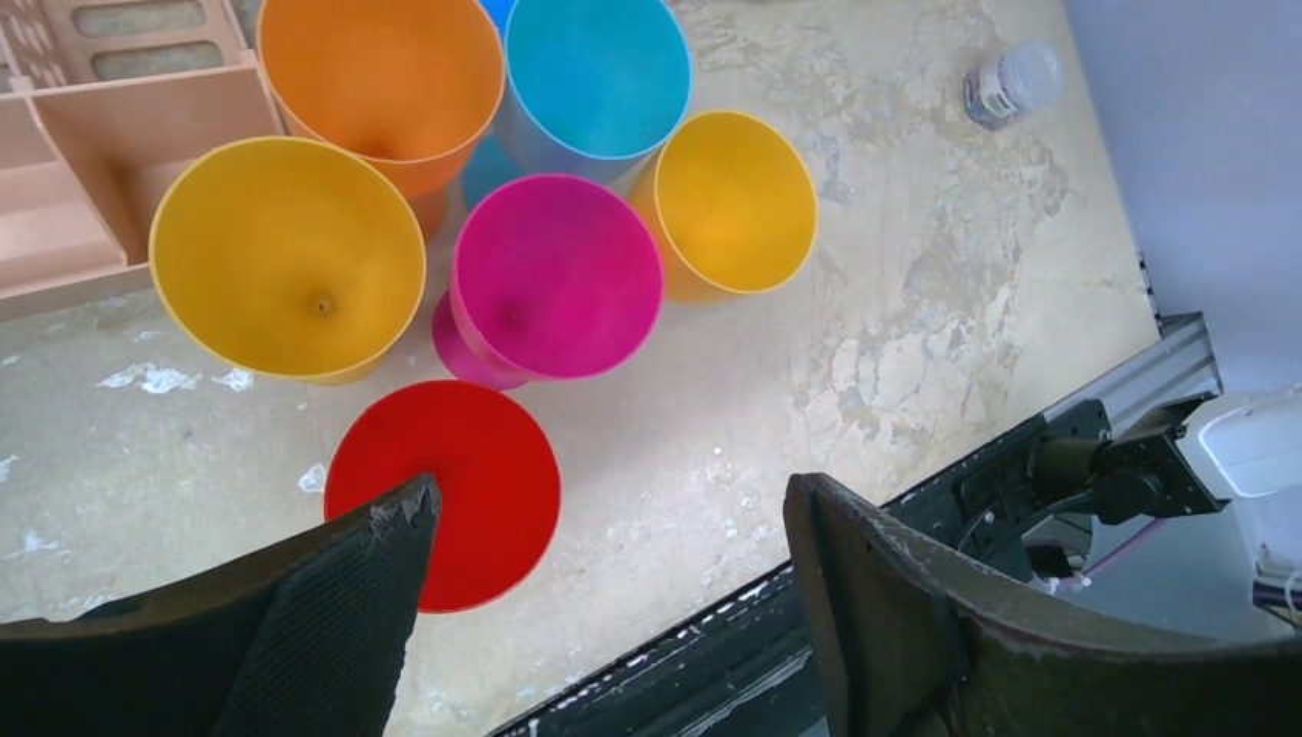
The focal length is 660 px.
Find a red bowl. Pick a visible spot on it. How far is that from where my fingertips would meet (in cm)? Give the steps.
Where the fingertips would meet: at (626, 486), depth ≈ 14.8 cm
Red bowl: at (446, 429), depth ≈ 25.1 cm
Forward = object depth − fingertip depth = 25.1 − 14.8 = 10.3 cm
Right of the fingertips ≈ -7.4 cm
Down from the fingertips ≈ -0.4 cm
Total distance = √(forward² + right² + down²) = √(10.3² + (-7.4)² + (-0.4)²) = 12.7 cm
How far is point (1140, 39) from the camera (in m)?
0.65
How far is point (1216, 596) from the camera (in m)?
0.68
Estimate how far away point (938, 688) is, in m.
0.08
